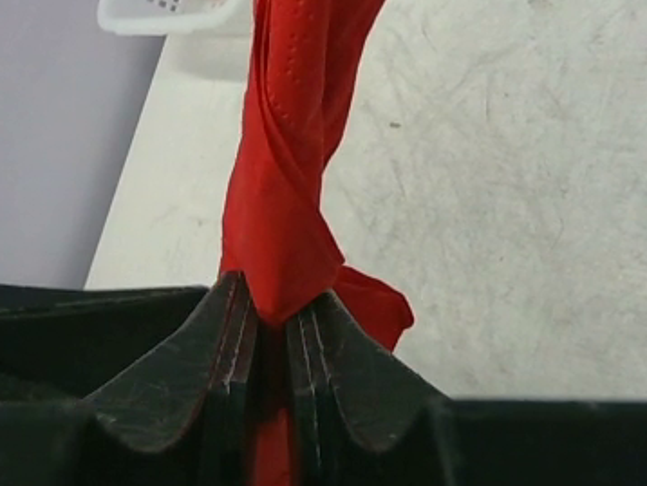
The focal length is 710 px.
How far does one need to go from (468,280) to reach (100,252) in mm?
488

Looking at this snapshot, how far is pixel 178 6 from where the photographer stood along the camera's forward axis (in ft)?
2.46

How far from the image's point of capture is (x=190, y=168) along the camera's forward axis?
0.71 meters

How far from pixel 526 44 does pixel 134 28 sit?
35.2 centimetres

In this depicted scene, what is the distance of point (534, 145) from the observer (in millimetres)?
441

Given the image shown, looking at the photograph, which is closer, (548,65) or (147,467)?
(147,467)

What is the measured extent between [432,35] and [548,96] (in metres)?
0.12

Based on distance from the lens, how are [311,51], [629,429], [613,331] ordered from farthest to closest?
[613,331] → [311,51] → [629,429]

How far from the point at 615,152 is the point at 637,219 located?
0.04 meters

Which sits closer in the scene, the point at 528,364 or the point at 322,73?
the point at 322,73

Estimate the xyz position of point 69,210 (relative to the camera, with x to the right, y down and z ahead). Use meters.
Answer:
(-0.296, -0.038, 0.811)

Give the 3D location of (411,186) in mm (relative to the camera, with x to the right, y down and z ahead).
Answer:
(60, -40, 502)

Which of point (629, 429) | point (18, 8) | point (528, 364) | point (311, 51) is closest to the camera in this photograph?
point (629, 429)

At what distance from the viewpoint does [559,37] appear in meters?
0.44

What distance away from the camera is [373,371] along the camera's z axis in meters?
0.09

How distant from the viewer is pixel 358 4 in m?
0.11

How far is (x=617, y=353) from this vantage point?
0.38 metres

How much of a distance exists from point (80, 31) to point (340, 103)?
73.9 centimetres

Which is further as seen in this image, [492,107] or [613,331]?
[492,107]

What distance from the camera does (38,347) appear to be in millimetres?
213

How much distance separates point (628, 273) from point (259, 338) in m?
0.32

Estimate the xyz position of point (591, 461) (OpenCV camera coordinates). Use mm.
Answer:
(12, 10, 33)

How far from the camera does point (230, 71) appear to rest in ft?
2.29
